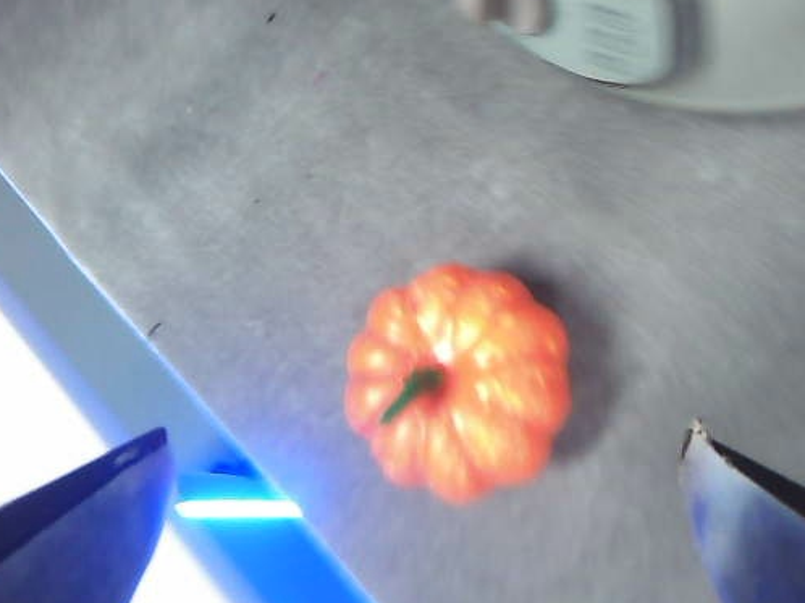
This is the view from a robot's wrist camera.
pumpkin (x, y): (458,380)
